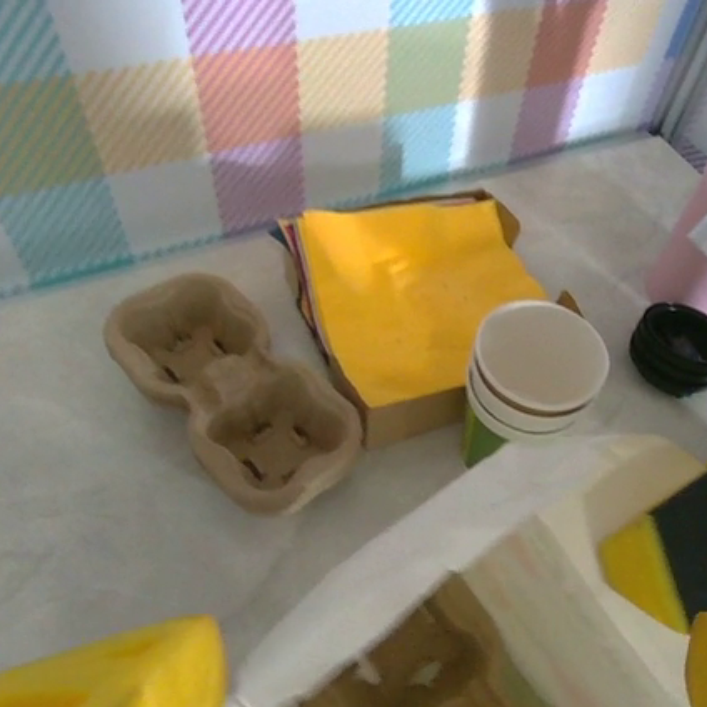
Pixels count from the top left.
### If we cropped this photo down to only its right half, would the spare cup carrier still be in it?
A. no B. yes
A. no

### If the box drawn around the takeout coffee is expanded until it covers the spare cup carrier too, which vertical edge of the box stays where it was, the left or right one?
A. left B. right
B. right

### Would a sideways shift to the camera's right take the gripper away from or toward the takeout coffee?
A. toward B. away from
A. toward

